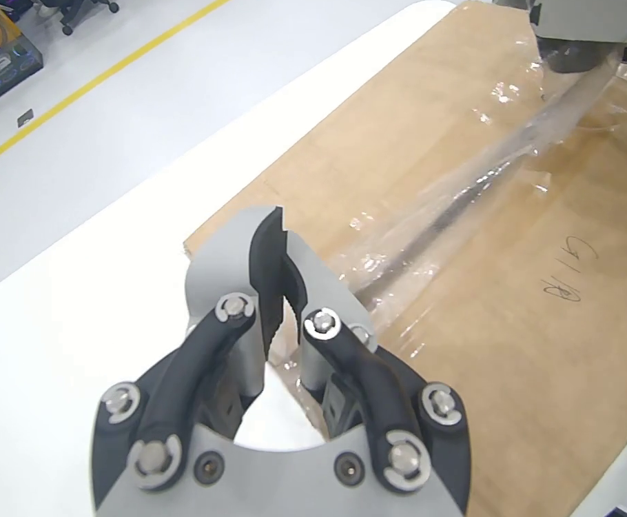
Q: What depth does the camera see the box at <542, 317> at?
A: 0.170 metres
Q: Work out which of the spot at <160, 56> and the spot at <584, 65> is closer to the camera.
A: the spot at <584, 65>
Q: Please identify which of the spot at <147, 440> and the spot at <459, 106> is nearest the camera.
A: the spot at <147, 440>
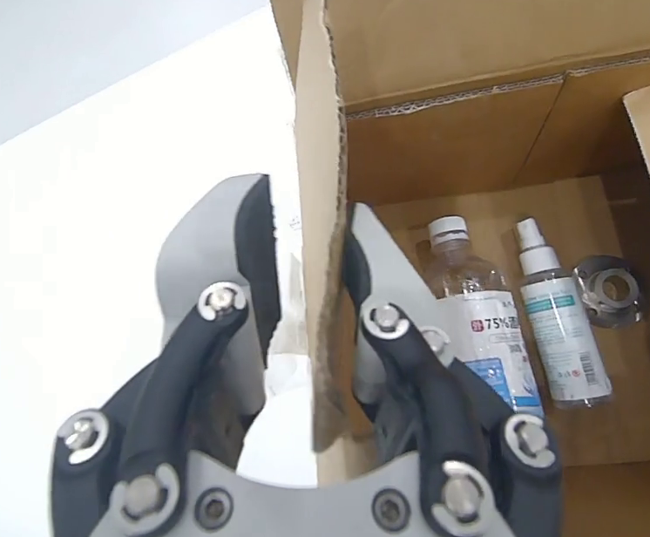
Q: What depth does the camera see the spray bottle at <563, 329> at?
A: 0.316 metres
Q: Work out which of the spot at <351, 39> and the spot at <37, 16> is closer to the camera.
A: the spot at <351, 39>
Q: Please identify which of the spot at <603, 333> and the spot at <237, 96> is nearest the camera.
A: the spot at <603, 333>
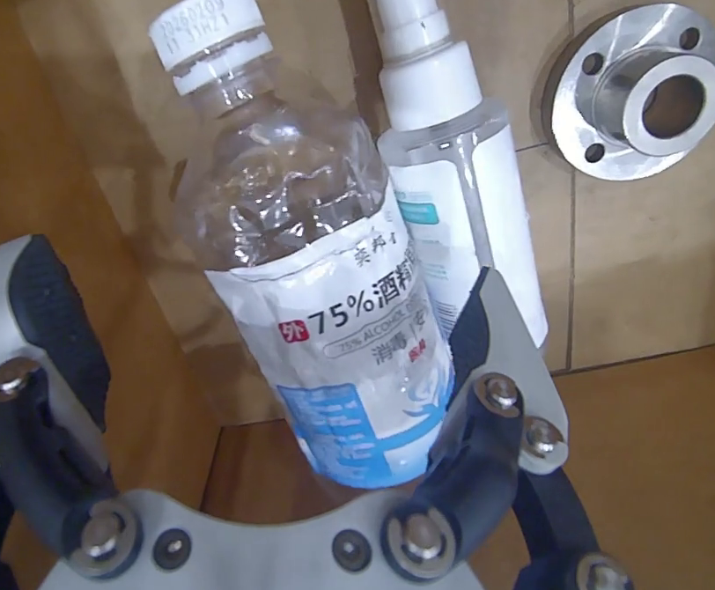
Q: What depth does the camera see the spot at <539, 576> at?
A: 0.077 metres
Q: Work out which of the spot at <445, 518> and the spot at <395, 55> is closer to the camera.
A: the spot at <445, 518>
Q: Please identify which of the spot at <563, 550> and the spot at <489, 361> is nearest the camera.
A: the spot at <563, 550>
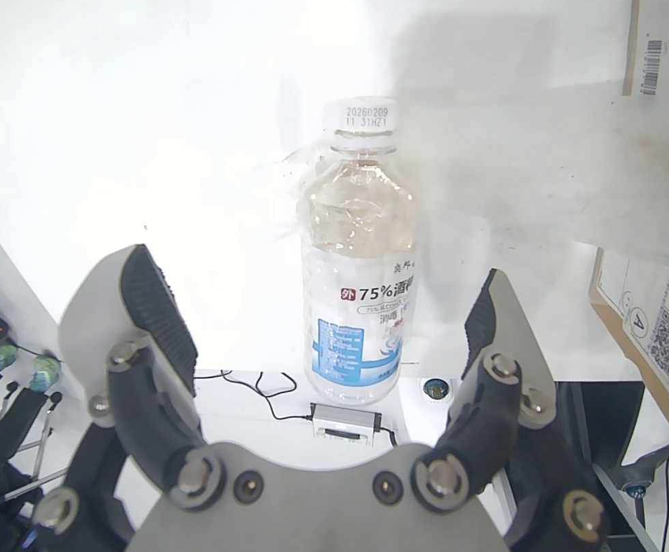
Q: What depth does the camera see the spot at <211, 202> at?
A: 0.219 metres
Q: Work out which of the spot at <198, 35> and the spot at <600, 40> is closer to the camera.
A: the spot at <600, 40>
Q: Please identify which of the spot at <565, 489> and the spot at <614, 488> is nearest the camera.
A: the spot at <565, 489>
